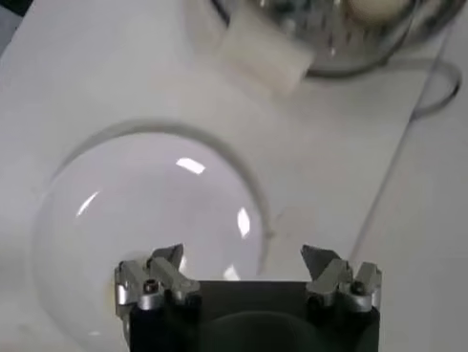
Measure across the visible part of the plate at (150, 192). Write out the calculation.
Real size ≈ 30.4 cm
Edges: (35, 287), (240, 176)
Size in the image = sqrt((240 - 35)^2 + (287 - 176)^2) = 233 px
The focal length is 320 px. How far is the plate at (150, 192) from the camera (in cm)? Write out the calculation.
Depth = focal length * real size / size in the image = 320 * 30.4 / 233 = 41.8 cm
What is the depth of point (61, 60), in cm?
41.9
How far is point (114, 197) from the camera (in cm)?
43.2
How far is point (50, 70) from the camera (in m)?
0.42
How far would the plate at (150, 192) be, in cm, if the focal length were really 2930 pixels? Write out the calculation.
Depth = focal length * real size / size in the image = 2930 * 30.4 / 233 = 382.3 cm
